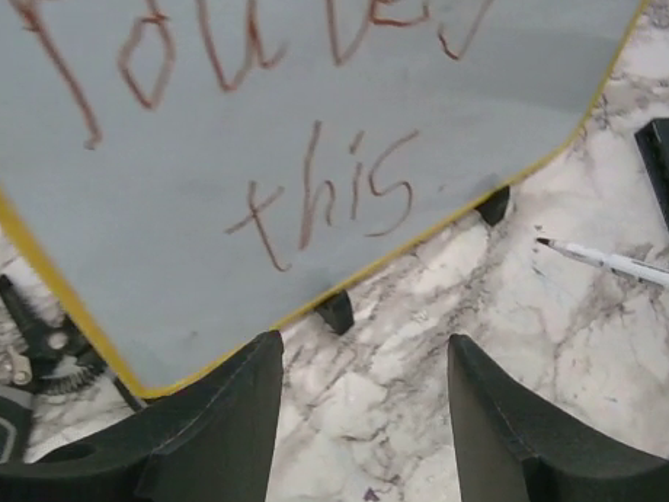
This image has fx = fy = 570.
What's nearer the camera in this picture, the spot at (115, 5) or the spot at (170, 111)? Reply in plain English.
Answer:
That's the spot at (115, 5).
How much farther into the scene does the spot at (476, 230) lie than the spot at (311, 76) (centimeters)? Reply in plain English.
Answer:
By about 19.6 centimetres.
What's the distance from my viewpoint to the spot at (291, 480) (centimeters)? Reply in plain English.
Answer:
32.1 centimetres.
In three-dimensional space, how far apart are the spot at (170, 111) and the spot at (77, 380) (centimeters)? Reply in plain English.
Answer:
It's about 19.5 centimetres.
